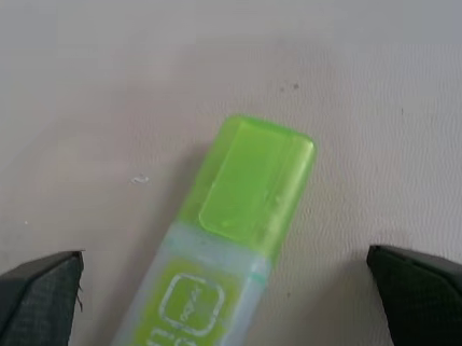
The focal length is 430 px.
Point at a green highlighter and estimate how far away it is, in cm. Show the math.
Pixel: (207, 298)
Endpoints: (136, 297), (240, 344)
Apparent span = √((240 - 136)² + (344 - 297)²) = 114 px
True span ≈ 2.3 cm
Distance = focal length × true span / apparent span = 430 × 2.3 / 114 = 8.7 cm
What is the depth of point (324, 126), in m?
0.117
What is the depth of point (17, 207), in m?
0.119
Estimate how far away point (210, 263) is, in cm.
8.7
